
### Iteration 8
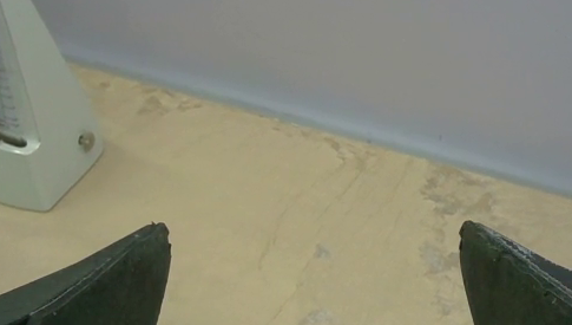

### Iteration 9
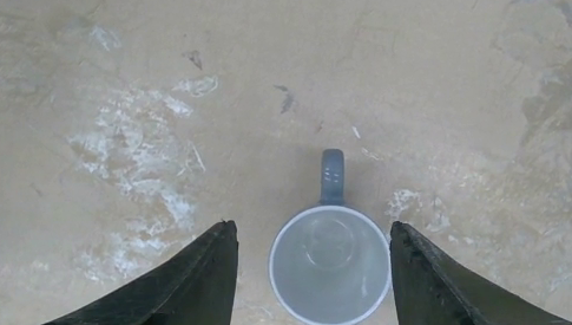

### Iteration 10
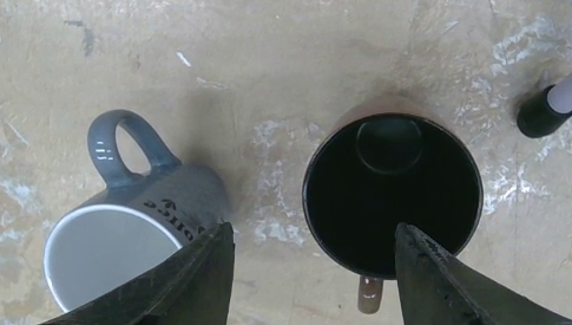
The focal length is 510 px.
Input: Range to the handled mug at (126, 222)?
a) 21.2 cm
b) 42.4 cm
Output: a) 21.2 cm
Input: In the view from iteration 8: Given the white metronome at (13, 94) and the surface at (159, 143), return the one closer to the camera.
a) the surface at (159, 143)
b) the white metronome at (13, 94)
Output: b) the white metronome at (13, 94)
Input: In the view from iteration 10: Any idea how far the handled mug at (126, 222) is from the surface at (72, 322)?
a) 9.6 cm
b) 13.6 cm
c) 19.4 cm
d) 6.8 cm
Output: b) 13.6 cm
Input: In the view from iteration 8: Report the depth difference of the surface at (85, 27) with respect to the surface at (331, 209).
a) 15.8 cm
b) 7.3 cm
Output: a) 15.8 cm
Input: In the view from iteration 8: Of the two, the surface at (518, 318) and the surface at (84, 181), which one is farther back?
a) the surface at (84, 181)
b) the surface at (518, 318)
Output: a) the surface at (84, 181)
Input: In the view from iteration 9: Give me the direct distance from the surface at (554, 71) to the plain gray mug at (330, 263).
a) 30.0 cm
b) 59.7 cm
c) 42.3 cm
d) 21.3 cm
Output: d) 21.3 cm
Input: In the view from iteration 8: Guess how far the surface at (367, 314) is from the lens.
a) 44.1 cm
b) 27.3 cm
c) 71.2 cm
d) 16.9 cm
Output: a) 44.1 cm
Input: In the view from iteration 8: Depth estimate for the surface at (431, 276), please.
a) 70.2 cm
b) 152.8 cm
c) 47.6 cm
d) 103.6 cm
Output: c) 47.6 cm
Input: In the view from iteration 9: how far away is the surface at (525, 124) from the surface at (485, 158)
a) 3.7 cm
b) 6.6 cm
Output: a) 3.7 cm
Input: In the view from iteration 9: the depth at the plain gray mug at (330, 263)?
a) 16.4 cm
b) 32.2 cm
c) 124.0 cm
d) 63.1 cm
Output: b) 32.2 cm
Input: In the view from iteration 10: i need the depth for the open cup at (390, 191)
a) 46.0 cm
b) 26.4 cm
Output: b) 26.4 cm
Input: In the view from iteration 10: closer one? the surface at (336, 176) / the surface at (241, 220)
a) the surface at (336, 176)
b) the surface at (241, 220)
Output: a) the surface at (336, 176)
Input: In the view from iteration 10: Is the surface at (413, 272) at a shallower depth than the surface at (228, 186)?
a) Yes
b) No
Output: a) Yes
